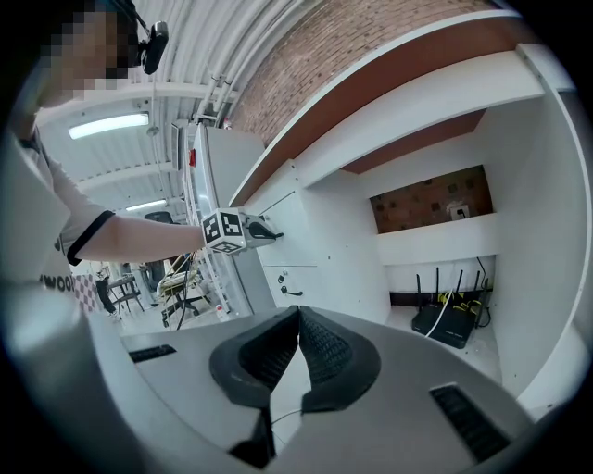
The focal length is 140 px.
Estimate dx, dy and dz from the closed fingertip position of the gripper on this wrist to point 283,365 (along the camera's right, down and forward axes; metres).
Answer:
(-0.003, 0.034, -0.032)

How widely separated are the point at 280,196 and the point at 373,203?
560mm

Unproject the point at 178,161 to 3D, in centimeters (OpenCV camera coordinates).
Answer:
(-244.7, -154.2, 212.1)

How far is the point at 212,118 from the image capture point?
1503mm

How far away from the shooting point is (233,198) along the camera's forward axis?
1.547ft

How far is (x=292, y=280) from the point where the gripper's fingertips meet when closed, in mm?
340

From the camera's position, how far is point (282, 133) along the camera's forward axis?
22.2 centimetres

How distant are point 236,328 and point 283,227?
13.44 inches

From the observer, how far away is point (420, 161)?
0.40 meters

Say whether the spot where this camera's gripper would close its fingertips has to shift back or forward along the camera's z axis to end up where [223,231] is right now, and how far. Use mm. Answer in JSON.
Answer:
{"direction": "forward", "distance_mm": 148}

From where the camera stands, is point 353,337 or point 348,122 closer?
point 353,337

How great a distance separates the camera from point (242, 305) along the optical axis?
83.0 cm

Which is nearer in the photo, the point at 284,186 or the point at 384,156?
the point at 284,186

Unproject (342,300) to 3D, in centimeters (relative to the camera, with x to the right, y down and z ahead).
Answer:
(12.3, 17.8, 36.4)

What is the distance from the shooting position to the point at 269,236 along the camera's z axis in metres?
0.41

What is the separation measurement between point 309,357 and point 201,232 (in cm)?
31.3

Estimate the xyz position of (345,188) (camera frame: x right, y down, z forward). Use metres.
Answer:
(0.165, -0.173, 0.467)

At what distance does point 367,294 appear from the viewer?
46.7 cm

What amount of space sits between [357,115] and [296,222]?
26.5 centimetres

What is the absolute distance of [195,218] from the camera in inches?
44.16

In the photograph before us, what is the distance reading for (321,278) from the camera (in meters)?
0.34

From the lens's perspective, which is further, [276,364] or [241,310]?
[241,310]

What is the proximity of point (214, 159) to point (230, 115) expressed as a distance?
162.8 centimetres

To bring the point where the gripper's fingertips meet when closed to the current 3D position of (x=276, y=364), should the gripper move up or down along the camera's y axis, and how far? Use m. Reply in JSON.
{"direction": "down", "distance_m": 0.027}

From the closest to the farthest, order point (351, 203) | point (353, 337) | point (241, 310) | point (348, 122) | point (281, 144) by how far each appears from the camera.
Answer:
point (353, 337) → point (348, 122) → point (281, 144) → point (351, 203) → point (241, 310)

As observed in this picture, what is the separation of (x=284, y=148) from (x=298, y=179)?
7.8cm

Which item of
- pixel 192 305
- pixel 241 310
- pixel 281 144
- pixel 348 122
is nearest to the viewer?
pixel 348 122
